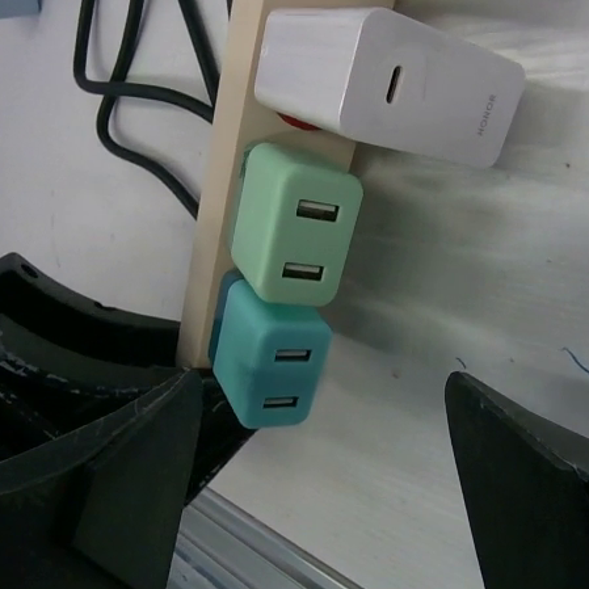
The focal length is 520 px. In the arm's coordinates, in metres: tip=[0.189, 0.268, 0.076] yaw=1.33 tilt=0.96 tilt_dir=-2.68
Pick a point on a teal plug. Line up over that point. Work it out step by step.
Teal plug: at (272, 350)
Where the gripper would land: (440, 345)
Gap right in the picture ≈ -0.015 m
Gap up in the picture ≈ 0.009 m
Picture right, in the arm's axes = (cos(yaw), sin(yaw)) = (cos(1.33), sin(1.33)) = (0.238, 0.971)
Picture up, in the arm's axes = (-sin(yaw), cos(yaw)) = (-0.971, 0.238)
Move = gap right · picture right + gap up · picture up = -0.015 · (0.238, 0.971) + 0.009 · (-0.971, 0.238) = (-0.012, -0.012) m
Goal = tip + move = (0.189, 0.268) + (-0.012, -0.012) = (0.177, 0.256) m
Distance to move = √((-0.012)² + (-0.012)²) = 0.017 m
Lined up to begin with (within 0.02 m)? 0.017 < 0.02, so yes
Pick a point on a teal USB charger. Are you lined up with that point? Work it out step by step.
Teal USB charger: at (298, 202)
Where the gripper would land: (440, 345)
Gap right in the picture ≈ -0.005 m
Gap up in the picture ≈ 0.051 m
Picture right, in the arm's axes = (cos(yaw), sin(yaw)) = (cos(1.33), sin(1.33)) = (0.238, 0.971)
Picture up, in the arm's axes = (-sin(yaw), cos(yaw)) = (-0.971, 0.238)
Move = gap right · picture right + gap up · picture up = -0.005 · (0.238, 0.971) + 0.051 · (-0.971, 0.238) = (-0.051, 0.007) m
Goal = tip + move = (0.189, 0.268) + (-0.051, 0.007) = (0.138, 0.275) m
Distance to move = √((-0.051)² + 0.007²) = 0.051 m
Lined up (within 0.02 m)? 0.051 ≥ 0.02, so no
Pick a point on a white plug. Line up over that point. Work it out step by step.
White plug: at (371, 75)
Where the gripper would land: (440, 345)
Gap right in the picture ≈ 0.021 m, after correcting for the viewing angle (in raw pixels, the point is left of the landing spot)
Gap up in the picture ≈ 0.078 m
Picture right, in the arm's axes = (cos(yaw), sin(yaw)) = (cos(1.33), sin(1.33)) = (0.238, 0.971)
Picture up, in the arm's axes = (-sin(yaw), cos(yaw)) = (-0.971, 0.238)
Move = gap right · picture right + gap up · picture up = 0.021 · (0.238, 0.971) + 0.078 · (-0.971, 0.238) = (-0.071, 0.039) m
Goal = tip + move = (0.189, 0.268) + (-0.071, 0.039) = (0.118, 0.307) m
Distance to move = √((-0.071)² + 0.039²) = 0.081 m
Lined up to begin with (within 0.02 m)? 0.081 ≥ 0.02, so no
